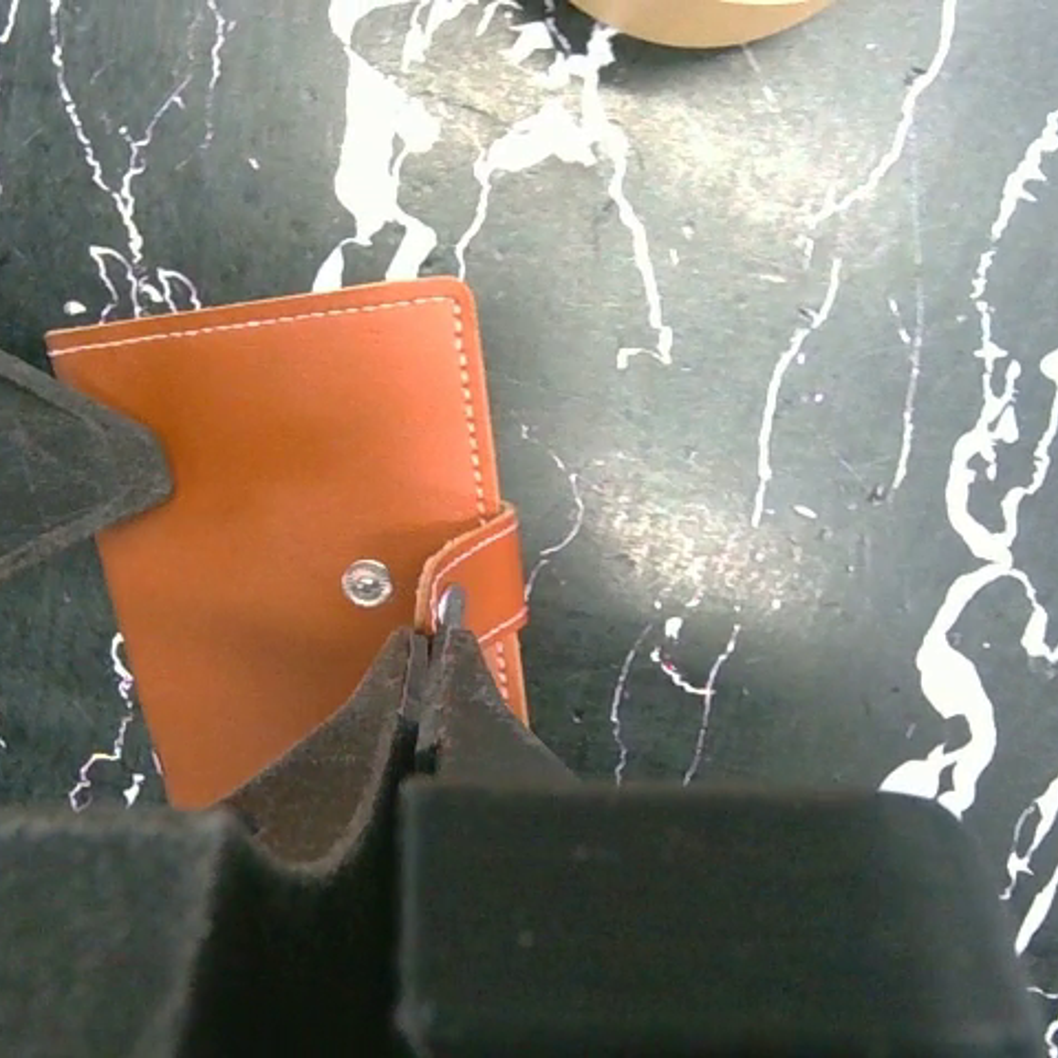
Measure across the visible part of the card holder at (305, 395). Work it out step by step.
True size ≈ 7.6 cm
Edge pixels: (107, 574), (497, 479)
Size in the image = √((497 − 107)² + (574 − 479)²) = 401 px
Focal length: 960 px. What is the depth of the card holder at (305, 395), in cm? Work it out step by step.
Distance from the camera = focal length × true size ÷ size in the image = 960 × 7.6 ÷ 401 = 18.2 cm
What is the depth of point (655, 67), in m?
0.173
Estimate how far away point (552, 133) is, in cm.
17.6
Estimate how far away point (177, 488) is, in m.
0.175
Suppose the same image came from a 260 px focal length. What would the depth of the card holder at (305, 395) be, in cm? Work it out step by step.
Distance from the camera = focal length × true size ÷ size in the image = 260 × 7.6 ÷ 401 = 4.9 cm
